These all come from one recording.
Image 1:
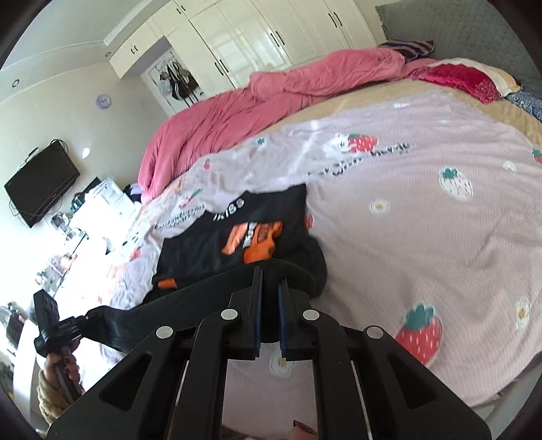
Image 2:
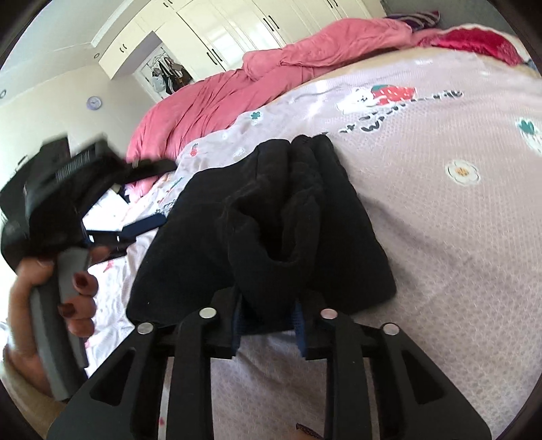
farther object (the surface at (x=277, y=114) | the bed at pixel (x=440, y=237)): surface at (x=277, y=114)
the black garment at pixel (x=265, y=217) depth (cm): 11
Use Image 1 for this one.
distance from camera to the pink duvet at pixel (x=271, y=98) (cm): 102
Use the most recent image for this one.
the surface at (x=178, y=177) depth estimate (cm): 59
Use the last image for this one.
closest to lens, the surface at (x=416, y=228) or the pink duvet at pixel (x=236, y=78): surface at (x=416, y=228)
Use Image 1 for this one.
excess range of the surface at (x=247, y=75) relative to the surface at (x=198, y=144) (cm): 107
